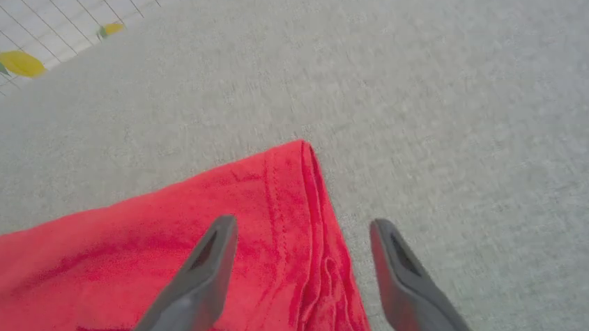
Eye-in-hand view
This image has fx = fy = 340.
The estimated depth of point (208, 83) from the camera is 24 cm.
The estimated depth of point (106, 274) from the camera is 17 cm.
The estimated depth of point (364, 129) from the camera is 17 cm.
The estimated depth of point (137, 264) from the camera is 16 cm.
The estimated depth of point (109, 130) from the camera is 25 cm.
